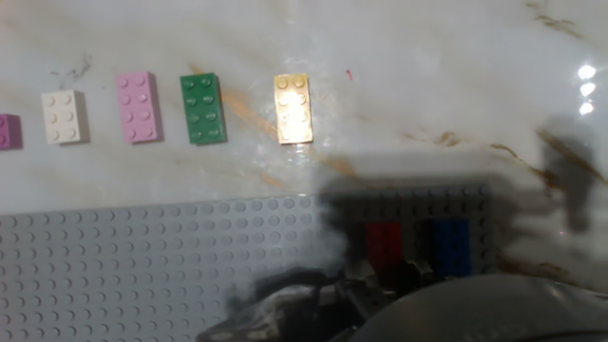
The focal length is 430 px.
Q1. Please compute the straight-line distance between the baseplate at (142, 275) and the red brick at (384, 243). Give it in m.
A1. approximately 0.119m

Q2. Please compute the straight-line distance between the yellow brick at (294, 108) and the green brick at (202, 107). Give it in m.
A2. approximately 0.043m

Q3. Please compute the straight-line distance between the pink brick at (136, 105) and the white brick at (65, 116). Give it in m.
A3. approximately 0.034m

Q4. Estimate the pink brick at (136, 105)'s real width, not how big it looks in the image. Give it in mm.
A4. approximately 18mm

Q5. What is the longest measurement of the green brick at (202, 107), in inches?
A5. approximately 1.3in

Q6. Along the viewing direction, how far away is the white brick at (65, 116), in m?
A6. approximately 0.203m

